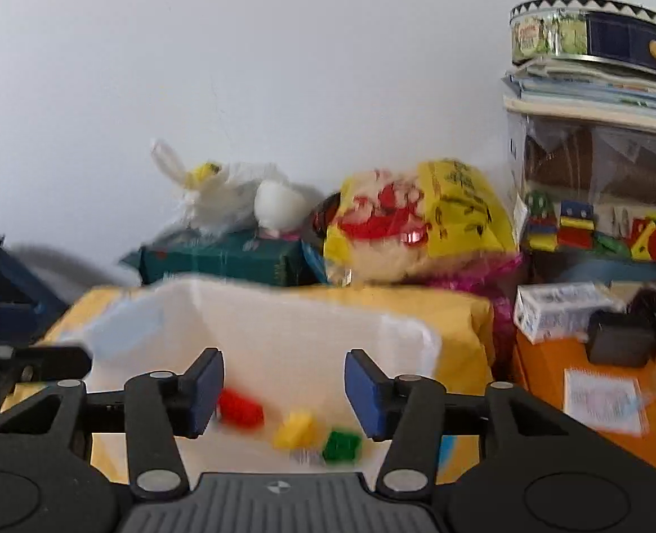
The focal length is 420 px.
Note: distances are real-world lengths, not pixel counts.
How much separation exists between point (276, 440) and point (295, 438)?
20 millimetres

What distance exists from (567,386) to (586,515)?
1.009 ft

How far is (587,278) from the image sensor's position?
43.2cm

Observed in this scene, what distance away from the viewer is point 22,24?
696 millimetres

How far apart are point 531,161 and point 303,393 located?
362mm

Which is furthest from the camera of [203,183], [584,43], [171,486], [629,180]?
[203,183]

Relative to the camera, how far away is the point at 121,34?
69.0cm

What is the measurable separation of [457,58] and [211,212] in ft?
1.614

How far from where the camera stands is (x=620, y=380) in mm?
292

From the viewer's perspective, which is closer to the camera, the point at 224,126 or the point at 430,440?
the point at 430,440

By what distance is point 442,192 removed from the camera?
1.725 ft

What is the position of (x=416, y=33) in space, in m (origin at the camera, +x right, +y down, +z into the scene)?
(0.157, -0.385, 0.613)

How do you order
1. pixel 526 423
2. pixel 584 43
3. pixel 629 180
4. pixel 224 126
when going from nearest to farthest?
pixel 526 423
pixel 584 43
pixel 629 180
pixel 224 126

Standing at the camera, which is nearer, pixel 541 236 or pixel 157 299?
pixel 157 299

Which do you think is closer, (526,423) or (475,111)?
(526,423)

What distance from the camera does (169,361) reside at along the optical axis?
38.8cm

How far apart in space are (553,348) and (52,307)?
2.938 ft

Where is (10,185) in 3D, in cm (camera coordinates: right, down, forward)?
(-84.8, -21.9, 87.9)

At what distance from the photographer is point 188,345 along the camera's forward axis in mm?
407

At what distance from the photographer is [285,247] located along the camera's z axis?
2.104 feet

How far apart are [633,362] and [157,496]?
0.400m

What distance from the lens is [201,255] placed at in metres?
0.638

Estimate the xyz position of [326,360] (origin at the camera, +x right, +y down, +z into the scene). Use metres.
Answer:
(-0.001, 0.083, 0.366)
